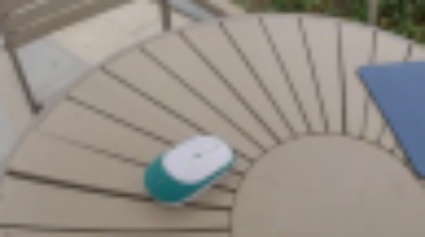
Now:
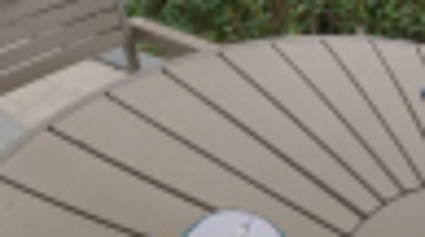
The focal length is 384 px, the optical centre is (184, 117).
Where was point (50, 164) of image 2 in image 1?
[104, 93]
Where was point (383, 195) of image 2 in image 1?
[296, 132]
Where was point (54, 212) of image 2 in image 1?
[107, 121]
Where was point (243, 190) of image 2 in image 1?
[216, 119]
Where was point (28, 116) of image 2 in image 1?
[68, 40]
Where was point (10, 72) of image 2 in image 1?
[64, 13]
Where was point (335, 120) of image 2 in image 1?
[283, 81]
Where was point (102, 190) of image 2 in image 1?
[135, 110]
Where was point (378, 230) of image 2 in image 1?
[286, 151]
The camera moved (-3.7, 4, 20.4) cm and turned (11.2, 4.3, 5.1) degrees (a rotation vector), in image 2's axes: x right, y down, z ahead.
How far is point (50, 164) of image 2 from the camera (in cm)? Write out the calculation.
Match in image 1: (104, 93)
Lens distortion: too large to triangulate
Depth ≈ 29.6 cm
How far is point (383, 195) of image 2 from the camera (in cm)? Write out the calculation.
Match in image 1: (296, 132)
Lens distortion: too large to triangulate
Depth ≈ 24.7 cm
